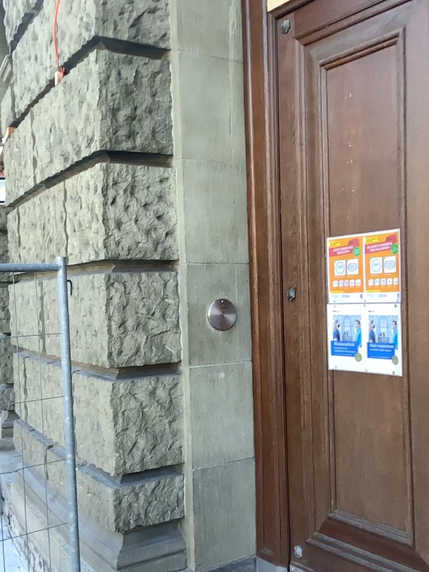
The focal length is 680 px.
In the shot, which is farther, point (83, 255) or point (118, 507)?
point (83, 255)

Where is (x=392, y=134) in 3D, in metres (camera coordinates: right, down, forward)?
(0.73, -0.62, 2.79)

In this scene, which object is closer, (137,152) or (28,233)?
(137,152)

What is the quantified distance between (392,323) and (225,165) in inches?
47.3

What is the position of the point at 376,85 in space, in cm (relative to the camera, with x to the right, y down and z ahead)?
(68, -84, 286)

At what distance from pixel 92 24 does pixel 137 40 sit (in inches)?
8.7

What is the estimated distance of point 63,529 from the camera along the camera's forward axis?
3.73m

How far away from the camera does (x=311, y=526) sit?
10.6 ft

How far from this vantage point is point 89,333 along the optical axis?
3.18 metres

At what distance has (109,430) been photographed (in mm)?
3202

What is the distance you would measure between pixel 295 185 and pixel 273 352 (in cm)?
83

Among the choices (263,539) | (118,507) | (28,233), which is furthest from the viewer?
(28,233)

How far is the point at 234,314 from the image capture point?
3.45 m

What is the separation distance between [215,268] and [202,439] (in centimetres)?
86

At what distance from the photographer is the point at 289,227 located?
332 cm

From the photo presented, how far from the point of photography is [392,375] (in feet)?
9.19

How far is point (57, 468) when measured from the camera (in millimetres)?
3878

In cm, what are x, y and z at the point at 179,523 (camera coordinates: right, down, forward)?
(-17, 118, 334)

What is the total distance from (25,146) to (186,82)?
1598mm

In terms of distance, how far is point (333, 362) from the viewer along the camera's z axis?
310 cm

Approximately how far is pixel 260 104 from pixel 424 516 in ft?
6.84

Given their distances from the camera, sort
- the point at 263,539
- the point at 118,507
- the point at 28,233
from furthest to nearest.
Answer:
1. the point at 28,233
2. the point at 263,539
3. the point at 118,507
